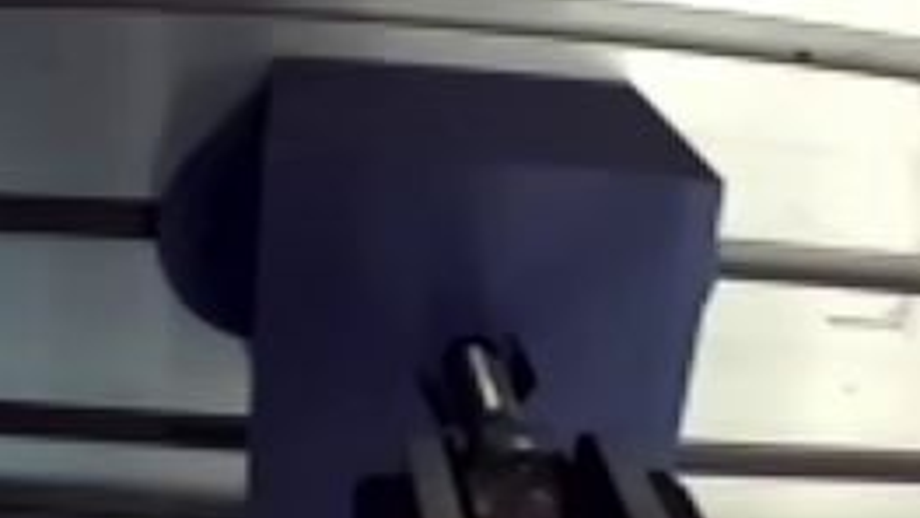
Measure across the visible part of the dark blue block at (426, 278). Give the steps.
Real size ≈ 8.2 cm
Opposite edges: (244, 341), (717, 179)
Size in pixels = √((717 − 244)² + (341 − 179)²) = 500 px
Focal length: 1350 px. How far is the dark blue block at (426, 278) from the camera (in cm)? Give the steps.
Depth = focal length × real size ÷ size in pixels = 1350 × 8.2 ÷ 500 = 22.1 cm
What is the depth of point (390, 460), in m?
0.229
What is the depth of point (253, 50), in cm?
27.0
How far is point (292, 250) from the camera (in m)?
0.214
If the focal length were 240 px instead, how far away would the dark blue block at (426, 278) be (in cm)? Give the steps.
Depth = focal length × real size ÷ size in pixels = 240 × 8.2 ÷ 500 = 3.9 cm
